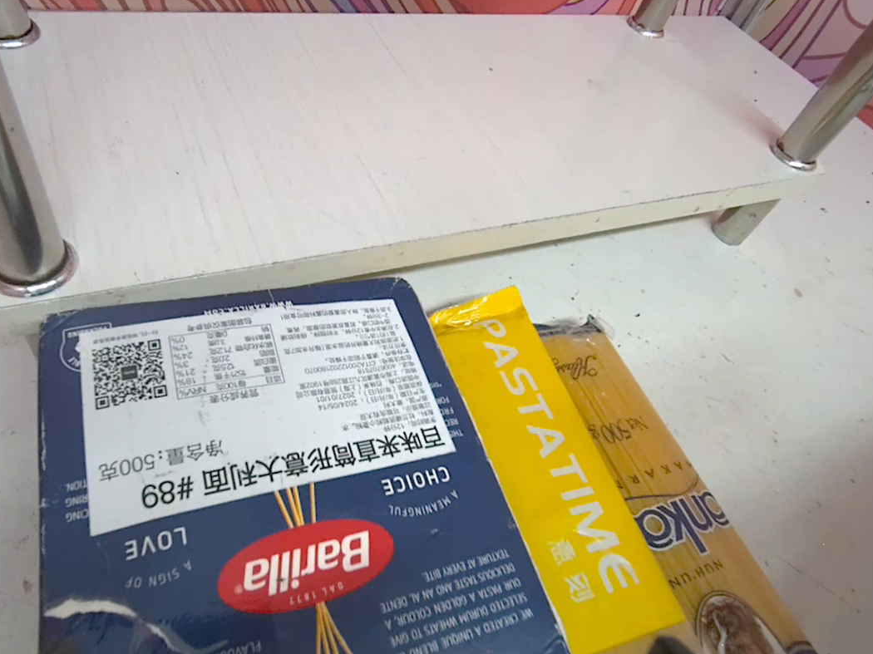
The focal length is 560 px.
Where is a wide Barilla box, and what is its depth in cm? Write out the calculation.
Location: (289, 603)
Edges: (41, 605), (534, 570)
Apparent span = √((534 − 41)² + (605 − 570)²) = 494 px
Actual span ≈ 13.9 cm
Depth = focal length × actual span ÷ apparent span = 560 × 13.9 ÷ 494 = 15.8 cm
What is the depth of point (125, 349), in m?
0.18
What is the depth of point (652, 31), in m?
0.46
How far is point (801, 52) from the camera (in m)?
0.68
